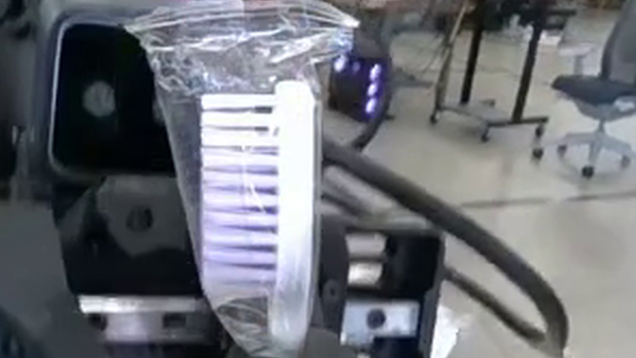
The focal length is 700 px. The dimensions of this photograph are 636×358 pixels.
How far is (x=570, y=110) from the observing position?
586.7 centimetres

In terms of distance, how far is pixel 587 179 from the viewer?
177.64 inches

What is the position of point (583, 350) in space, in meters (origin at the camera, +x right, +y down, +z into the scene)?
(0.935, 0.619, 2.572)

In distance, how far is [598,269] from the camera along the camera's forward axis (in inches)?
128.21

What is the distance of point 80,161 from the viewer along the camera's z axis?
185 mm

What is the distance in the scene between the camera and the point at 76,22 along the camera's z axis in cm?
17.3

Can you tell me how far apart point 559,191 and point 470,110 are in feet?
4.923

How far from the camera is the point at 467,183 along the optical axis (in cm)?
418.7

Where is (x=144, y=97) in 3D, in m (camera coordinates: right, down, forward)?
(-0.048, -0.022, 0.187)

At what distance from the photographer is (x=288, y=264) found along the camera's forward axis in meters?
0.105

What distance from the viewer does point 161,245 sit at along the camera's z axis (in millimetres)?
179

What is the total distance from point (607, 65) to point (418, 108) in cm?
139.1

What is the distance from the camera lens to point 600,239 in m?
3.588

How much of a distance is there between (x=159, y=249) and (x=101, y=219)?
1.7 cm

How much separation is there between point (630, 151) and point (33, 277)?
5.290 meters

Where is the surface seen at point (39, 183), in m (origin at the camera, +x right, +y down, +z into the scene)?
(-0.077, 0.001, 0.183)

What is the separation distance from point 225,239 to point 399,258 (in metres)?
0.106
